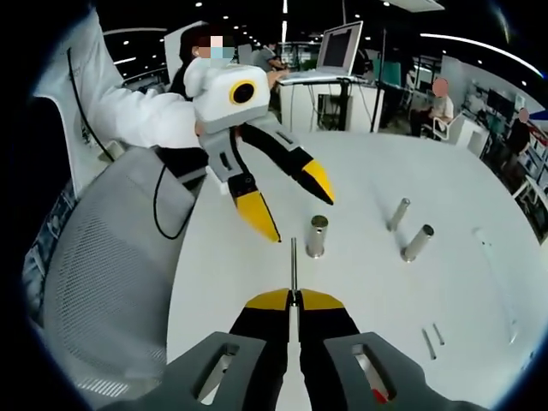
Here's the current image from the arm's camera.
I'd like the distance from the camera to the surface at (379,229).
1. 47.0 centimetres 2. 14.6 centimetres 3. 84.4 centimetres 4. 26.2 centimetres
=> 4.
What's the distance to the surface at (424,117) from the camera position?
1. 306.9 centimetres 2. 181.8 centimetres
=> 2.
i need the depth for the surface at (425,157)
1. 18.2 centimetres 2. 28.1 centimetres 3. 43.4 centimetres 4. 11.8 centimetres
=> 3.
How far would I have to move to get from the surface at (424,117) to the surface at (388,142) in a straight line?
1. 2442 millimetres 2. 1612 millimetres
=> 1.
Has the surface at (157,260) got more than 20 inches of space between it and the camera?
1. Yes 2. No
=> 2.
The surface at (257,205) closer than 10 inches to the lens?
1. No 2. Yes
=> 2.
